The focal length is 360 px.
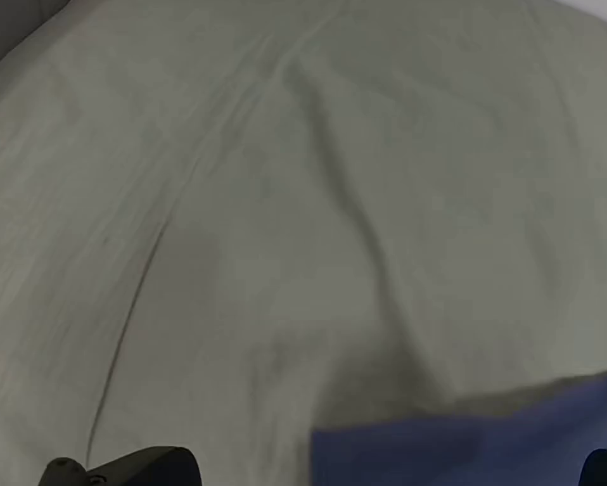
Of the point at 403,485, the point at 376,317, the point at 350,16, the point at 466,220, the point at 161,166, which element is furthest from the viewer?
the point at 350,16

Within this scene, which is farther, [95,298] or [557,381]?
[95,298]

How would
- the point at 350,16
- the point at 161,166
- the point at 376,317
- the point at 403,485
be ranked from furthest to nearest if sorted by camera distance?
the point at 350,16
the point at 161,166
the point at 376,317
the point at 403,485

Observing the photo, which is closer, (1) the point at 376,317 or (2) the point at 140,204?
(1) the point at 376,317

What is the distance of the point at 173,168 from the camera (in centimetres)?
23.5

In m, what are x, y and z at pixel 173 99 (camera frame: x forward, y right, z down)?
(0.283, -0.114, -0.120)

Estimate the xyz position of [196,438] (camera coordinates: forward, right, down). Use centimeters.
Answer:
(14.2, -5.2, 8.3)

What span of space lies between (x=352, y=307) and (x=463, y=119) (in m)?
0.186

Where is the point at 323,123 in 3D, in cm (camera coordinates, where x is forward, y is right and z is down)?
(25.3, 1.2, -8.6)

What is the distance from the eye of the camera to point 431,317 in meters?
0.167

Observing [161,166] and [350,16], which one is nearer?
[161,166]

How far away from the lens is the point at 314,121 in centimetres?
25.4

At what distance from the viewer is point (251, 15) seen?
1.255ft

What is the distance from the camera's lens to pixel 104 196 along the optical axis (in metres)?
0.227

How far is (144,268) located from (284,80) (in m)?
0.190

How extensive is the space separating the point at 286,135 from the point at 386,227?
10.0cm

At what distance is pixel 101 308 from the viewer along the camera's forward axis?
0.181m

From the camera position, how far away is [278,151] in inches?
9.32

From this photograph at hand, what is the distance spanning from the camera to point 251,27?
35.9cm

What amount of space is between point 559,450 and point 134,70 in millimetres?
451

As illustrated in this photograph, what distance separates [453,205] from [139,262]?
188 millimetres

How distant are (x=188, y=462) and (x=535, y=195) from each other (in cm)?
24.8

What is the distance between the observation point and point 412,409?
0.465 feet
